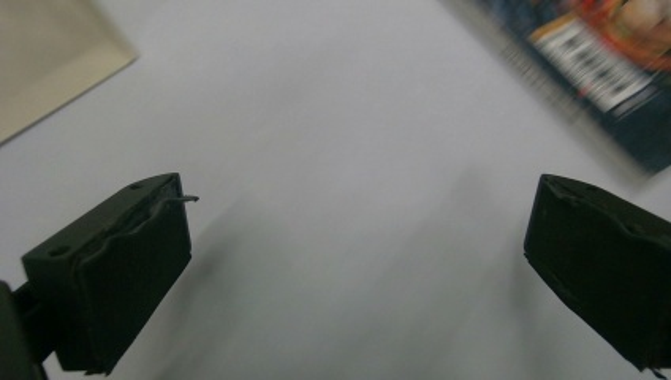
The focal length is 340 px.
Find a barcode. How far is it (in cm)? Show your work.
Location: (606, 79)
Edge pixels: (550, 33), (629, 96)
Size in pixels = sqrt((629 - 550)**2 + (96 - 33)**2) = 101 px
Real size ~ 3.8 cm
Depth = focal length * real size / size in pixels = 340 * 3.8 / 101 = 12.8 cm
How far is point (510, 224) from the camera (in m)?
0.111
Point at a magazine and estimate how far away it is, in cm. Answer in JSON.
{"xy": [587, 46], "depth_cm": 13.4}
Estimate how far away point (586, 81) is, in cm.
12.9
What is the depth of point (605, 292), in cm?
6.6
